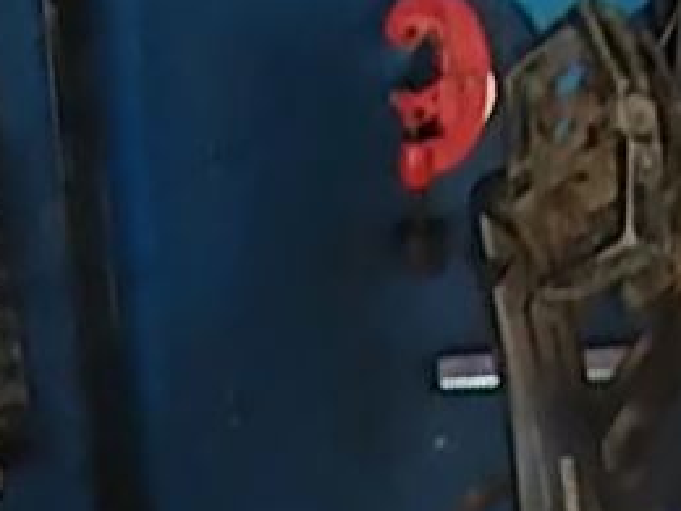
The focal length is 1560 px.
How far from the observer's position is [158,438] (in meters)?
0.873

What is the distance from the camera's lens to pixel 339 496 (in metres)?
0.900

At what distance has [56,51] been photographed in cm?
78.8

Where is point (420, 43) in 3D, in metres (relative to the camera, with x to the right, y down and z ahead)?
(0.041, -0.109, 0.805)

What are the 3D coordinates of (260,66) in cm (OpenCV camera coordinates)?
(-4.1, -9.7, 81.0)

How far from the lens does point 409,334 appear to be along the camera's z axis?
2.862 feet

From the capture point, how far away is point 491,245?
26.03 inches

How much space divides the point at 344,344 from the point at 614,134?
1.097 feet

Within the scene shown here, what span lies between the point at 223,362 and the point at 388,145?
153 millimetres

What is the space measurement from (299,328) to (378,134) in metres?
0.119

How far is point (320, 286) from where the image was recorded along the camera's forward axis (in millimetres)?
853

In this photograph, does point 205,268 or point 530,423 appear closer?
point 530,423

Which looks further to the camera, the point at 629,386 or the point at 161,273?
the point at 161,273

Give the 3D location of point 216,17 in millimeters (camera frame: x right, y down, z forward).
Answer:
(-63, -120, 797)

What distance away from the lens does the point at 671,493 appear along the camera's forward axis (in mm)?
997

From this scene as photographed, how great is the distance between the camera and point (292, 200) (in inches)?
32.74

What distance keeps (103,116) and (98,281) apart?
0.089 m

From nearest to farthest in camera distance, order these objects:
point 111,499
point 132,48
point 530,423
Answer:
1. point 530,423
2. point 132,48
3. point 111,499

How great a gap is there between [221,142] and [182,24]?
63mm

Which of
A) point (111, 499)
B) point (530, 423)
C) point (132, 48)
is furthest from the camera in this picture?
point (111, 499)

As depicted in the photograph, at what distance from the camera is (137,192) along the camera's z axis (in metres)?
0.820

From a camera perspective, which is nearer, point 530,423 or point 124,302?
point 530,423

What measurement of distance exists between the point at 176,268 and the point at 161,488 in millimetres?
134
